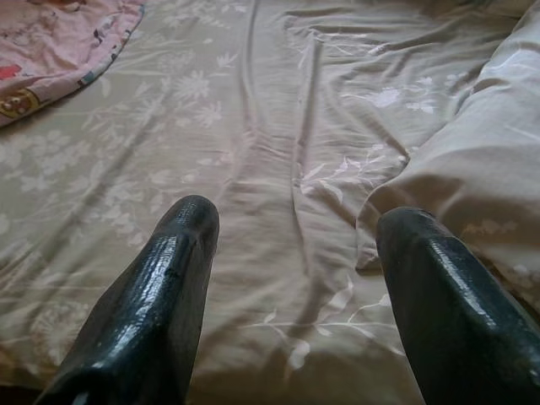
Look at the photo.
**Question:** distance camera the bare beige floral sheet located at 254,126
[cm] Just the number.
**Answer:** 60.4

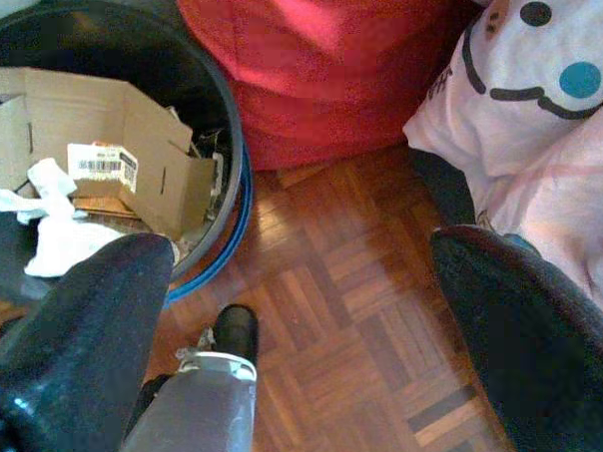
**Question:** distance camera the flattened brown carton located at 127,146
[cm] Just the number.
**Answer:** 44.9

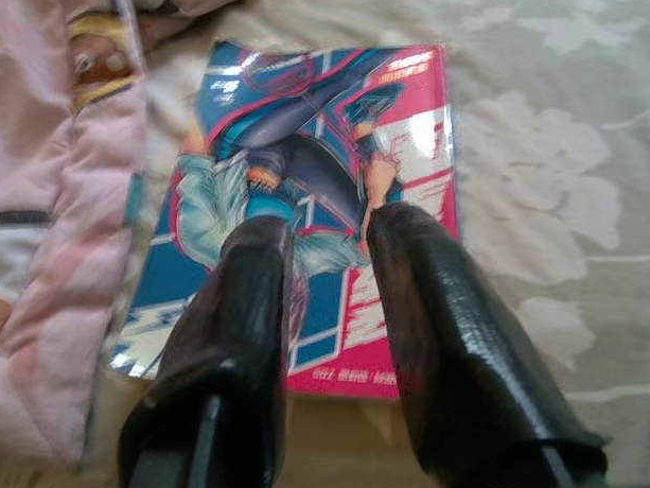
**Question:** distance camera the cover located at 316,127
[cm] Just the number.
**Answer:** 23.5

